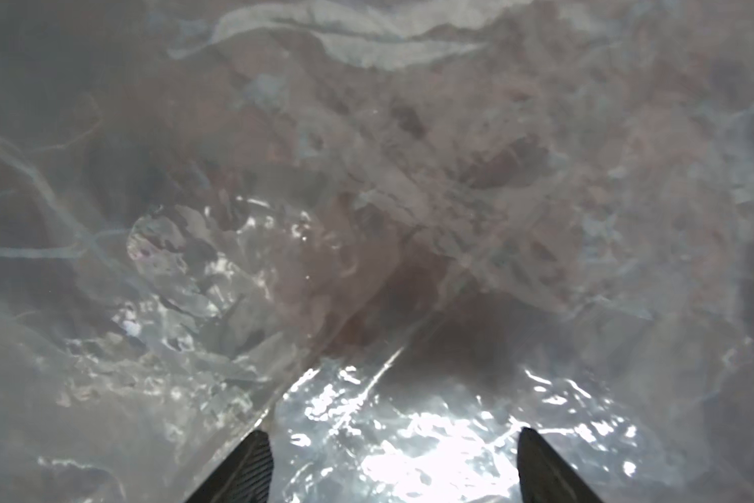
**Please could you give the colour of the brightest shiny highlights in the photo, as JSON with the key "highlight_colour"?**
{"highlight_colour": "white"}

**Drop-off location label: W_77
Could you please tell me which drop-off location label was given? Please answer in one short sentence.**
The drop-off location label is W_77.

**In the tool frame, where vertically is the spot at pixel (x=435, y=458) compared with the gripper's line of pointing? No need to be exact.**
Down 16 millimetres.

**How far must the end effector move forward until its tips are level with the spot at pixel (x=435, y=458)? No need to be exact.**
7 millimetres.

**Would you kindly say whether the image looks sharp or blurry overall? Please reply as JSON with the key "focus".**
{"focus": "blurry"}

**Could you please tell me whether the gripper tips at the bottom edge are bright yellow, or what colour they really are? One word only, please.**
Black

